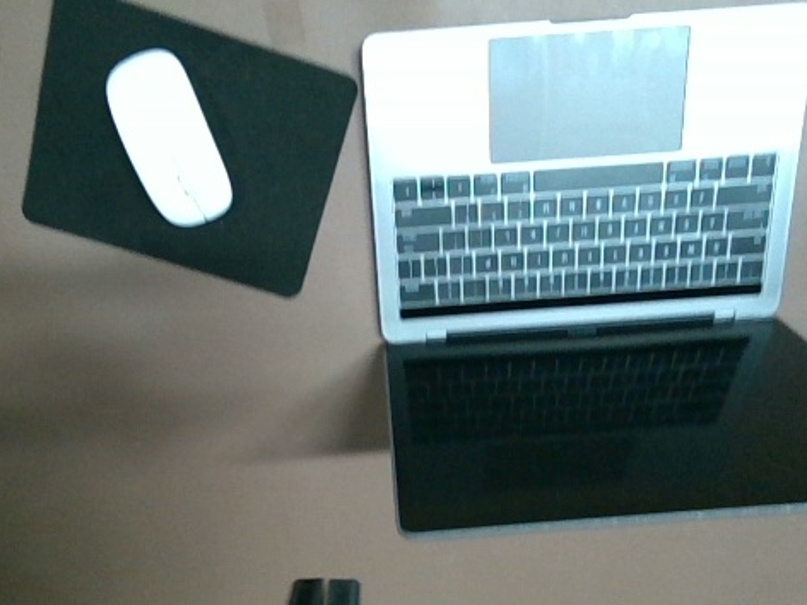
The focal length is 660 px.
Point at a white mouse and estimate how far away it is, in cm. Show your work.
Location: (156, 113)
Edge pixels: (132, 55), (202, 222)
Size in the image = sqrt((202 - 132)**2 + (222 - 55)**2) = 181 px
Actual size ~ 11.3 cm
Distance = focal length * actual size / size in the image = 660 * 11.3 / 181 = 41.2 cm
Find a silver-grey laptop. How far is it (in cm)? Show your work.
Location: (578, 176)
Edge pixels: (372, 189), (797, 159)
Size in the image = sqrt((797 - 372)**2 + (189 - 159)**2) = 426 px
Actual size ~ 30.0 cm
Distance = focal length * actual size / size in the image = 660 * 30.0 / 426 = 46.5 cm
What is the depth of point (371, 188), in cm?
46.4
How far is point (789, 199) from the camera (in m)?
0.472
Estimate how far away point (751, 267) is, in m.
0.488
